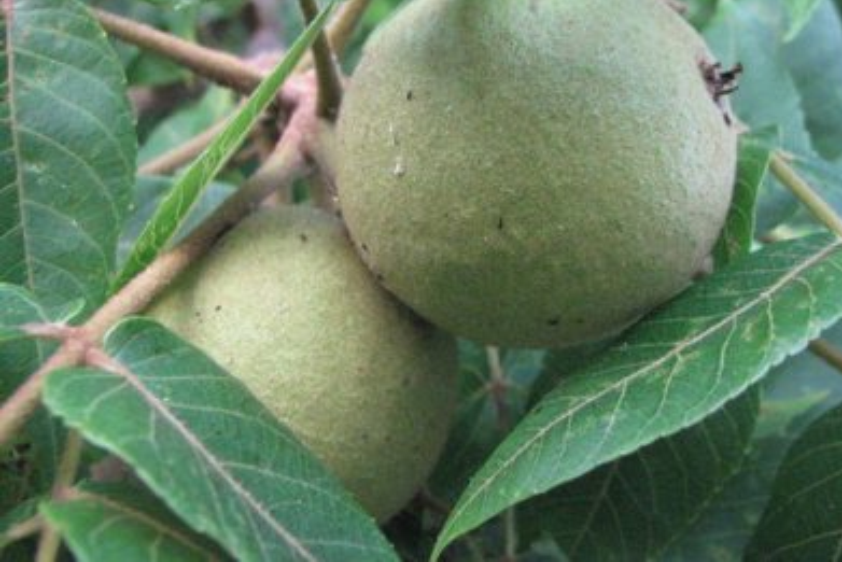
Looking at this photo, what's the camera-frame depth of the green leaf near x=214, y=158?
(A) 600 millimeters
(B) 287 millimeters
(B) 287 millimeters
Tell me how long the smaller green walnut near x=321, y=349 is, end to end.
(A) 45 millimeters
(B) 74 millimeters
(A) 45 millimeters
